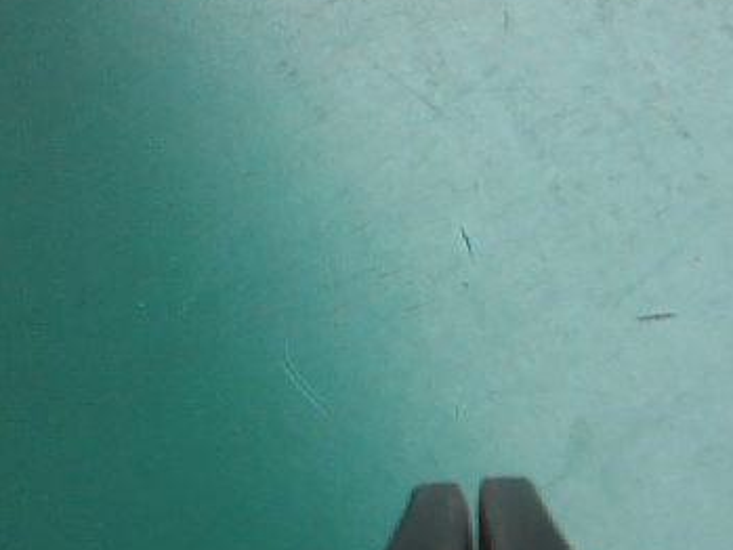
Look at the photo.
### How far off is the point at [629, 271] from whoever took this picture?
248 mm

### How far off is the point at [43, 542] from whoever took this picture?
250 mm

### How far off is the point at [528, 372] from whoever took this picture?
243 mm

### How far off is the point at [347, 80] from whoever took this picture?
290 mm

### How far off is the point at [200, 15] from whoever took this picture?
310 mm

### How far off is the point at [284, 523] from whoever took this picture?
239 mm

